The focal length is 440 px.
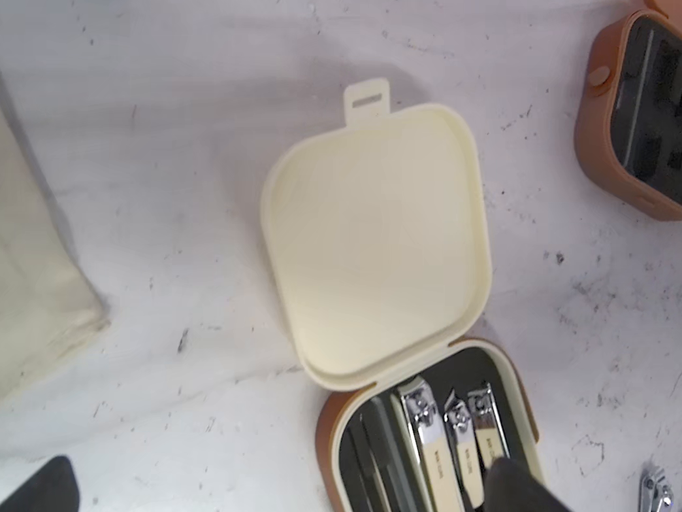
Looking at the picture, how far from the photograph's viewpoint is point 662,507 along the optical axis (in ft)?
0.960

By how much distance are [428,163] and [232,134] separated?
0.093 m

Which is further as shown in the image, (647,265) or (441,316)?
(647,265)

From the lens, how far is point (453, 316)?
0.229 metres

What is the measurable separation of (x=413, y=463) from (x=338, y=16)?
21.3cm

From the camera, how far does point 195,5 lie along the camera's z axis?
0.645 ft

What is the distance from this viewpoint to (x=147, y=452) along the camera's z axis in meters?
0.185

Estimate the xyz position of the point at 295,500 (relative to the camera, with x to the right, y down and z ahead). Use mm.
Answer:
(-23, 107, 212)

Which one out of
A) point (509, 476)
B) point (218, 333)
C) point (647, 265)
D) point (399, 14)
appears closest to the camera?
point (509, 476)

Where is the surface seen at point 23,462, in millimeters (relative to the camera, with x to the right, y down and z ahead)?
(-127, 77, 165)

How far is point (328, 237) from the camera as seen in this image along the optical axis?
0.194 meters

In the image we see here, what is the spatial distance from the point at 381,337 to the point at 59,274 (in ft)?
0.466

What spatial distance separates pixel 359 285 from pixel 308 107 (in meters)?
0.087

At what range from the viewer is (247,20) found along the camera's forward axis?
0.678ft

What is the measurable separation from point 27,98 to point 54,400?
11.8cm

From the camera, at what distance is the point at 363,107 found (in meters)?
0.180

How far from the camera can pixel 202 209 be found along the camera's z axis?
0.196 meters

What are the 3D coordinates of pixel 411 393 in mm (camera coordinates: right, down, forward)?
(32, 61, 220)

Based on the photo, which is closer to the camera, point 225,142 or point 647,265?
point 225,142

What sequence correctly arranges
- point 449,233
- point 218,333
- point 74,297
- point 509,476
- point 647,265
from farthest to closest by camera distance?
point 647,265 > point 449,233 > point 218,333 > point 74,297 > point 509,476

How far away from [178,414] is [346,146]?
0.132 m

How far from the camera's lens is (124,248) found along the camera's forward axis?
7.17 inches
